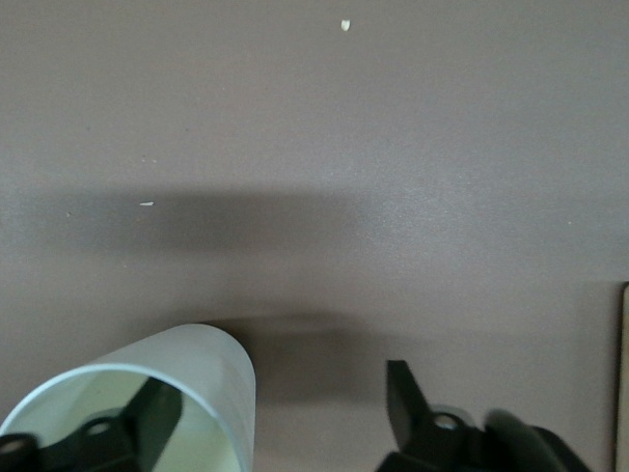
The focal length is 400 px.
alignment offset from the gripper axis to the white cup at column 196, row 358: left 0.027 m and up 0.018 m
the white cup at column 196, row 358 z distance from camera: 0.135 m
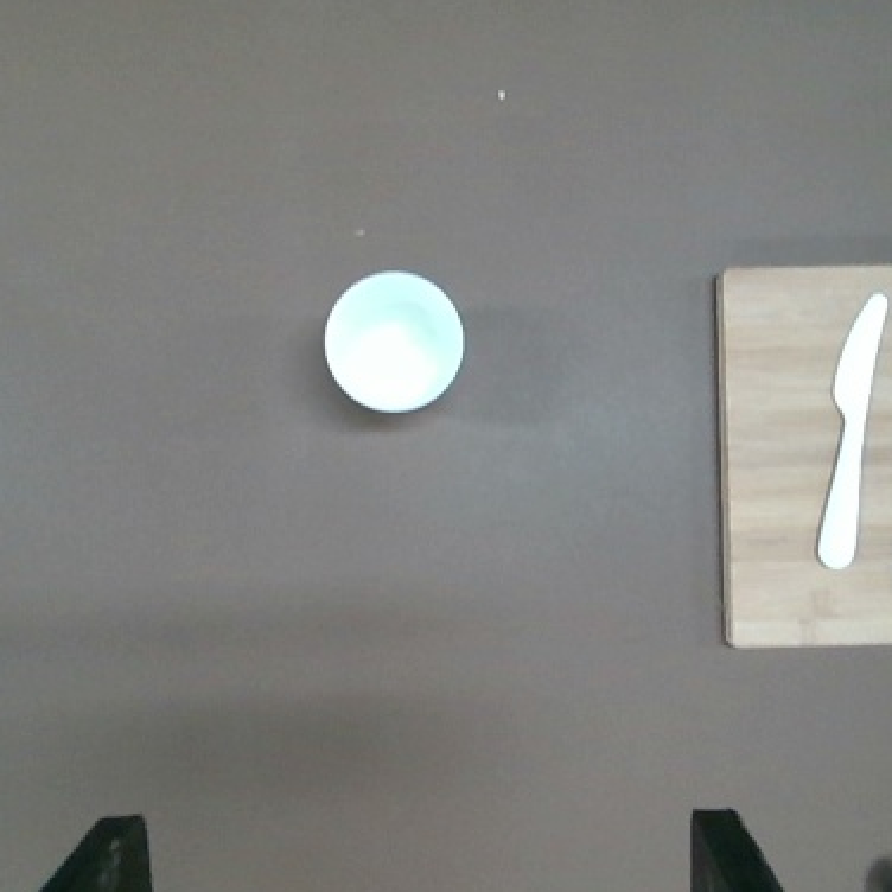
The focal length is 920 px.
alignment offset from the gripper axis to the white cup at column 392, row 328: left 0.037 m and up 0.112 m
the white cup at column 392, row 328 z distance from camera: 0.545 m
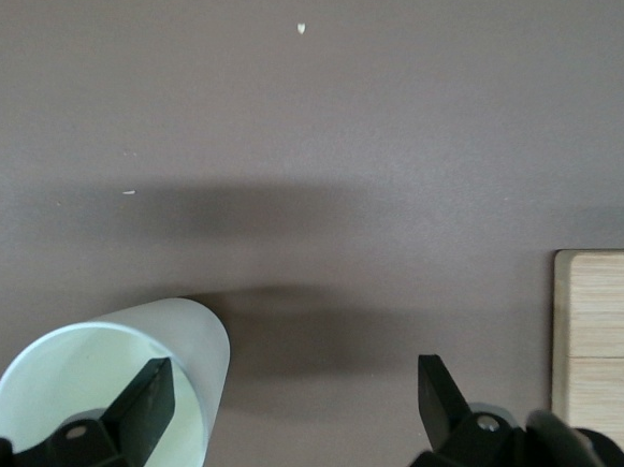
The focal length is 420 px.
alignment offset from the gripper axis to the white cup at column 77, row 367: left 0.097 m and down 0.011 m
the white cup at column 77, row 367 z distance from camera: 0.181 m
